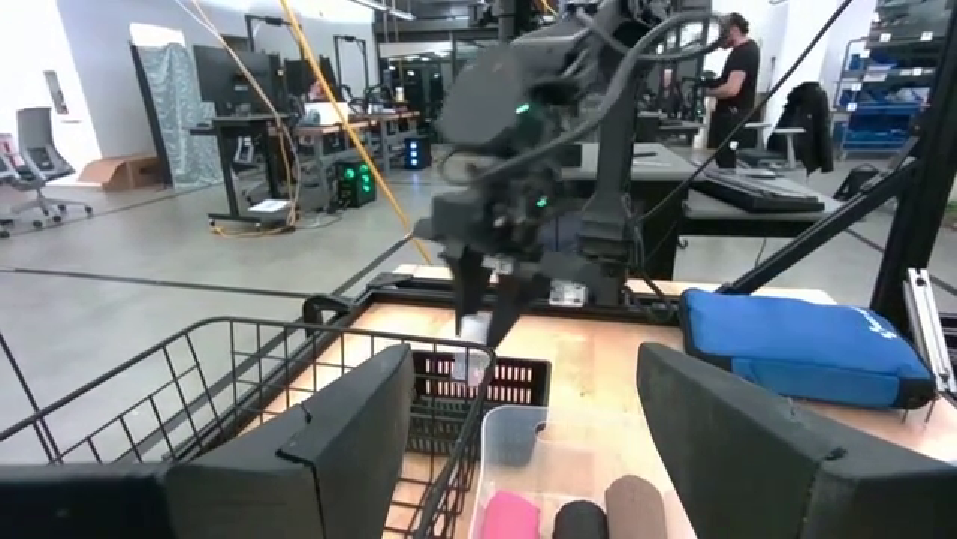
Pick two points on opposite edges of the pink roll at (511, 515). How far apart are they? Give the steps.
Physical span ≈ 3.8 cm
Edges: (485, 515), (539, 515)
Span in the image = 539 - 485 = 54 px
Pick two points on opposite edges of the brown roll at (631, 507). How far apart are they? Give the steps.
Physical span ≈ 3.7 cm
Edges: (606, 507), (663, 507)
Span in the image = 663 - 606 = 57 px
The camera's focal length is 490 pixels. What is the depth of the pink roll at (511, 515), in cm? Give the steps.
Distance = focal length · physical span / span in the image = 490 · 3.8 / 54 = 34.5 cm
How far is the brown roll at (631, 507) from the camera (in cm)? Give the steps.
Distance = focal length · physical span / span in the image = 490 · 3.7 / 57 = 31.8 cm
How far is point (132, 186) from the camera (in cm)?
520.0
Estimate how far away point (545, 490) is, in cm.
40.9
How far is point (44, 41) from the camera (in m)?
4.354
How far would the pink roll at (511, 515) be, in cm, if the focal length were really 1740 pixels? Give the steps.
Distance = focal length · physical span / span in the image = 1740 · 3.8 / 54 = 122.4 cm
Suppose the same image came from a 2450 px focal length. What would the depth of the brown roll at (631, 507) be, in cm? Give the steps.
Distance = focal length · physical span / span in the image = 2450 · 3.7 / 57 = 159.0 cm
